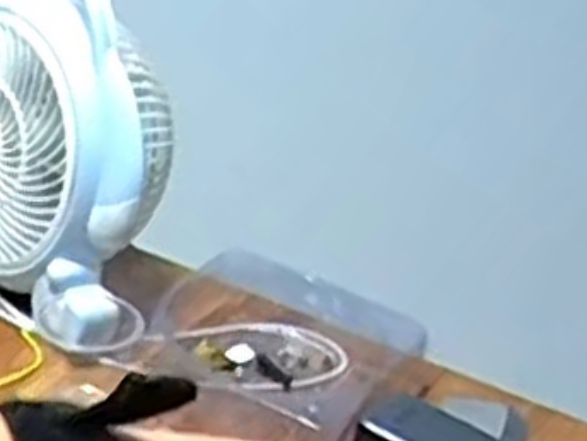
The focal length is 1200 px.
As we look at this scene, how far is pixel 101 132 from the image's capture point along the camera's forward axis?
0.808 m

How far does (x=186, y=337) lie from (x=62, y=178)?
0.148m

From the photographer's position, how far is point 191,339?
0.867m

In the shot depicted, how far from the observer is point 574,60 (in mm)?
1055

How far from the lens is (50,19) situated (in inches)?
32.53

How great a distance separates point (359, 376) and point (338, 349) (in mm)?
39

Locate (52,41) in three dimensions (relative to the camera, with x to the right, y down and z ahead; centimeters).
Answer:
(-16.7, -12.4, 82.0)

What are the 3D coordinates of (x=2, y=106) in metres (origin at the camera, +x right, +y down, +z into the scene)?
(-0.207, -0.082, 0.839)

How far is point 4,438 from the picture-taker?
0.964 feet

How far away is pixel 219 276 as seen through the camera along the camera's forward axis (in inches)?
38.48

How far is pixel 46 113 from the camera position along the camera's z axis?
82.4 cm

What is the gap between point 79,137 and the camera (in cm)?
81.4

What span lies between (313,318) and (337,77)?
13.45 inches

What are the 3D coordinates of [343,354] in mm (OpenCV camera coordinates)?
(35, 99, 906)

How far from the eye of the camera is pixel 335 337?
0.935 metres
